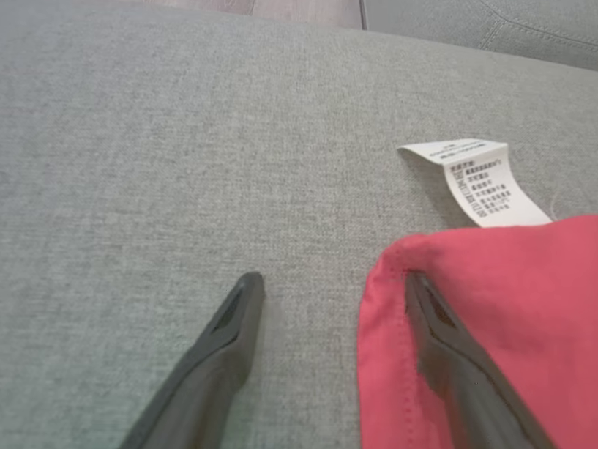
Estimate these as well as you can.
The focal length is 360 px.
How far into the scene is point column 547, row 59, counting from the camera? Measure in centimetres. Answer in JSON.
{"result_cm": 35.7}
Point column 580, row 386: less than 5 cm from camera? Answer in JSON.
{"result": false}
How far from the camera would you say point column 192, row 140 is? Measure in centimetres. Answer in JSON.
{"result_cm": 14.2}
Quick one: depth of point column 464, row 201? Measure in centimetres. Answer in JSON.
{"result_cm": 12.3}
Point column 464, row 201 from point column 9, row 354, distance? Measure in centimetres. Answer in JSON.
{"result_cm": 14.1}
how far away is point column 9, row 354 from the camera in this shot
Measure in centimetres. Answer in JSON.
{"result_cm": 9.3}
